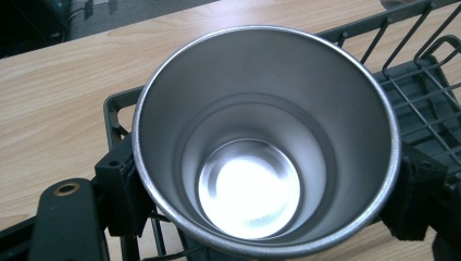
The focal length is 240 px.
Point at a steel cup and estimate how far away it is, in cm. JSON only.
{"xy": [261, 143], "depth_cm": 13.2}
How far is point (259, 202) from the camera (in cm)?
12.1
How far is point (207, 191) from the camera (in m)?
0.124
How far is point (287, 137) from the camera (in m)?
0.117
